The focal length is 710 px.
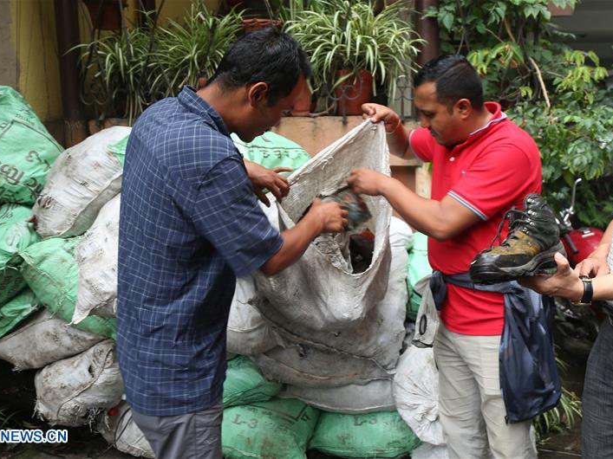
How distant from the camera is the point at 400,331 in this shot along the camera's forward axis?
329cm

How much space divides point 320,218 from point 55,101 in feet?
10.0

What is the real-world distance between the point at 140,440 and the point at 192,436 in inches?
58.9

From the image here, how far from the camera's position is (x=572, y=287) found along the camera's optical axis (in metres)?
1.83

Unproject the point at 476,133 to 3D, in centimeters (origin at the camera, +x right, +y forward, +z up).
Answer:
(59, 243, 33)

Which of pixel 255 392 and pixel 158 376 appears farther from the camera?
pixel 255 392

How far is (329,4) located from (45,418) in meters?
2.84

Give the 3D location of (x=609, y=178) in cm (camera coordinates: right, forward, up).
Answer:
(199, 460, 33)

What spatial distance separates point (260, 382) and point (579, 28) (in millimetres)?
4535

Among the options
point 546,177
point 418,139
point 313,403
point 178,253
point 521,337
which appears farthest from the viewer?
point 546,177

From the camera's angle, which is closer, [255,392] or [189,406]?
[189,406]

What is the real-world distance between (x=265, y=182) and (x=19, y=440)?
228 centimetres

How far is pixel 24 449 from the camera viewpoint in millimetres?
3684

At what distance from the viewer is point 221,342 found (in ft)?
7.13

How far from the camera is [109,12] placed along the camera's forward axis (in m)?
4.56

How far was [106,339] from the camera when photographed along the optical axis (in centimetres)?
341

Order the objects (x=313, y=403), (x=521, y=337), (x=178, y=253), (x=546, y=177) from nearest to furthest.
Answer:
(x=178, y=253) < (x=521, y=337) < (x=313, y=403) < (x=546, y=177)

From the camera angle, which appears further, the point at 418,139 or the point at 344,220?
the point at 418,139

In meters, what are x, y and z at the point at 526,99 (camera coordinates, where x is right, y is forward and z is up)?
(1.42, 4.55, 0.84)

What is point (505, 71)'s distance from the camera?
448cm

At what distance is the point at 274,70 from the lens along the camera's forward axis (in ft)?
6.53

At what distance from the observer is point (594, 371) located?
2.36 metres

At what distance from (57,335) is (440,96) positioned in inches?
86.3
